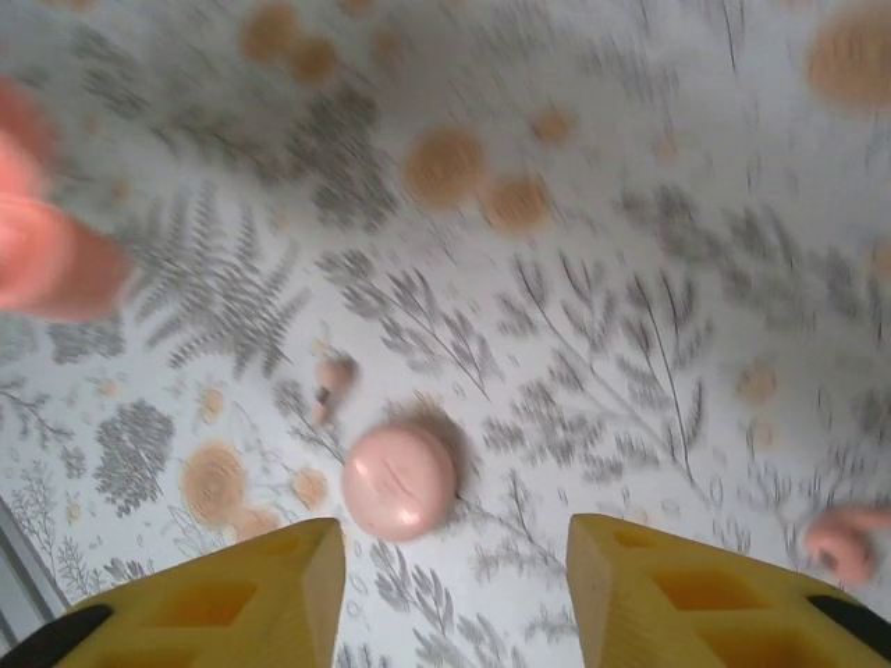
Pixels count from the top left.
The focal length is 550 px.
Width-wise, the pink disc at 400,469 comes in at five centimetres.
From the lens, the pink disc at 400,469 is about twenty-two centimetres away.
